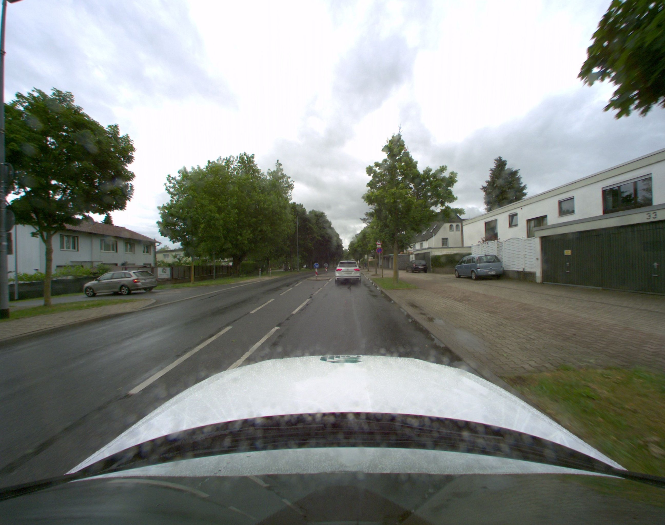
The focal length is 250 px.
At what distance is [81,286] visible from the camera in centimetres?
2115

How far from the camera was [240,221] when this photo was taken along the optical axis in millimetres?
26173

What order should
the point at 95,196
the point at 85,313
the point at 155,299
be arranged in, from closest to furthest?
the point at 85,313 → the point at 95,196 → the point at 155,299

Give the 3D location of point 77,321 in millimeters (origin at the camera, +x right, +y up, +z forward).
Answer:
(-6406, -1464, 6140)

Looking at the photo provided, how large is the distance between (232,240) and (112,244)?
736 inches

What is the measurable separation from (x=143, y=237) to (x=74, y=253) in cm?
1305

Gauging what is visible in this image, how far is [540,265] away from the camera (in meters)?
12.6

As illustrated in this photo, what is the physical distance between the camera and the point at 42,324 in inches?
226

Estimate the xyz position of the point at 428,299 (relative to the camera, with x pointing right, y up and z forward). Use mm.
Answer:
(3466, -1416, 9415)

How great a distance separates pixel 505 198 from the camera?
38.1 metres

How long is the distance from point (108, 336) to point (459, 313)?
8120 millimetres

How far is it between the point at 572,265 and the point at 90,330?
661 inches

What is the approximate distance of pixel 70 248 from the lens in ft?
85.1

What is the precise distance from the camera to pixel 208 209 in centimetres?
2027

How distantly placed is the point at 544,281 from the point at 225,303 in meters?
14.9

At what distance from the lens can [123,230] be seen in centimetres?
3683

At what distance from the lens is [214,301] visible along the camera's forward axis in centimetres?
968

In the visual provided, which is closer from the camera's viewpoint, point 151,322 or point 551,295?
point 151,322

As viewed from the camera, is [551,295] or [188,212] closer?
[551,295]

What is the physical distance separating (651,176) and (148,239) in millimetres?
52402

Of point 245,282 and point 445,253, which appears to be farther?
point 445,253

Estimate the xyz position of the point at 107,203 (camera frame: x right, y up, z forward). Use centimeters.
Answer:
(-956, 234, 1034)

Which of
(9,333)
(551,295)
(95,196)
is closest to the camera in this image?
(9,333)
